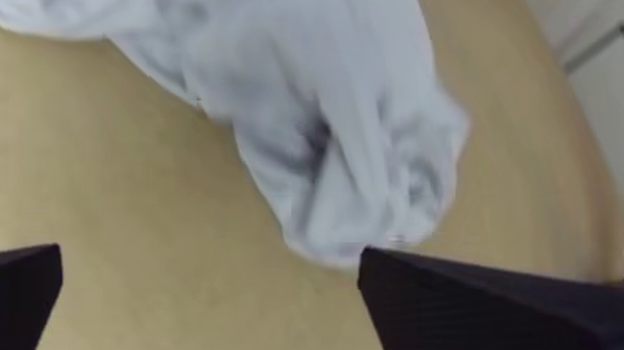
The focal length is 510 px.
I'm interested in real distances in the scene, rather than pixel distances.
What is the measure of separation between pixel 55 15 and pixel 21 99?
0.073 meters

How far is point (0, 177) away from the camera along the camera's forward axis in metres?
0.273

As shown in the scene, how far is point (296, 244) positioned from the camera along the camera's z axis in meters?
0.374

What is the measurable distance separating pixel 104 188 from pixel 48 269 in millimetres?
233

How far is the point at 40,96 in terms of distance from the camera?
0.306m

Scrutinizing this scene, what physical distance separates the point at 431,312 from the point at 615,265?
2.481ft

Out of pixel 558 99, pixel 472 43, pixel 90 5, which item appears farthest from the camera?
pixel 558 99

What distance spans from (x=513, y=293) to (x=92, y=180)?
0.294m

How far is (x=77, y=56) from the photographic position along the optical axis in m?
0.333

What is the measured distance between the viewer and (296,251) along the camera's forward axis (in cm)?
37.5

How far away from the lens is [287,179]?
37.4cm

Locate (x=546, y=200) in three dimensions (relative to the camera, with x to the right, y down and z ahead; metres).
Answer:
(0.305, 0.037, 0.612)

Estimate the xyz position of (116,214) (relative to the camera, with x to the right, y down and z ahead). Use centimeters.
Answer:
(-12.3, 2.7, 30.9)

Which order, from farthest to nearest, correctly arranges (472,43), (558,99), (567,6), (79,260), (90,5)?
(567,6), (558,99), (472,43), (90,5), (79,260)

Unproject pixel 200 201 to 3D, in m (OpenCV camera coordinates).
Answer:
(-0.076, 0.019, 0.346)

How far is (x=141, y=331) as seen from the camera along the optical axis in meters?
0.290

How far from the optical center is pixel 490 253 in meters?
0.503

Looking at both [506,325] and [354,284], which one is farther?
[354,284]

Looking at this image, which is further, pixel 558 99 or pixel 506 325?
pixel 558 99

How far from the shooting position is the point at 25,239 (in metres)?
0.270

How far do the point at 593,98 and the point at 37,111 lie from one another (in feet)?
5.766

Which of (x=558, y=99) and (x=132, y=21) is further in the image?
(x=558, y=99)

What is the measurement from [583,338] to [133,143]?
1.064 feet
